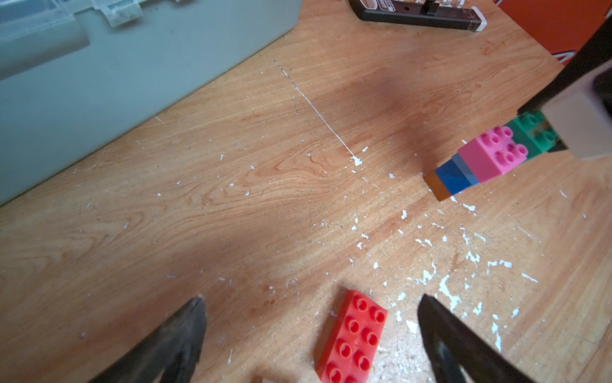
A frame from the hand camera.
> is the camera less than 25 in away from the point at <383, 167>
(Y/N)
Y.
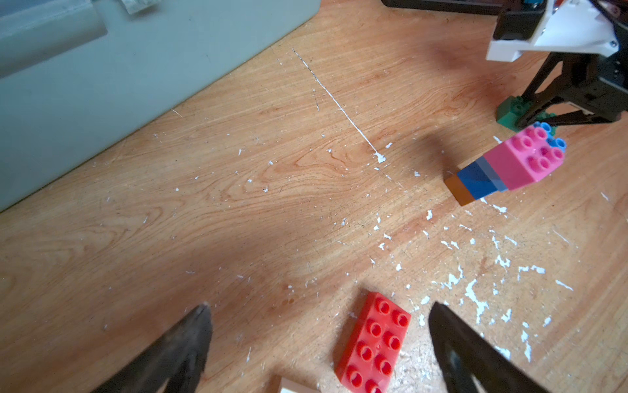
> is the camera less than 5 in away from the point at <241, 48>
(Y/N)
N.
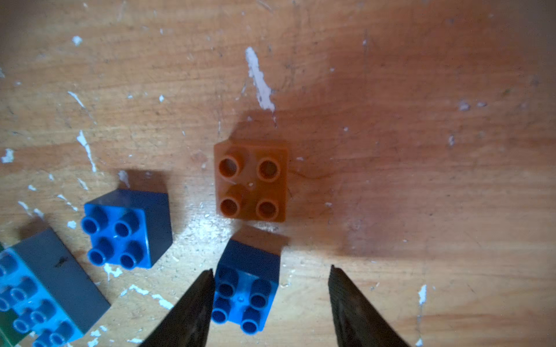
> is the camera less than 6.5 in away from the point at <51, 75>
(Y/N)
Y.
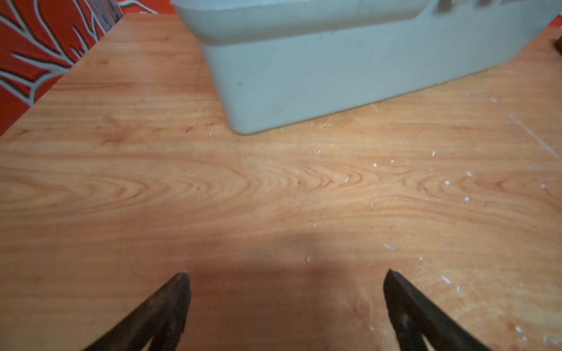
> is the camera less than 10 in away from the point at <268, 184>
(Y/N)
Y.
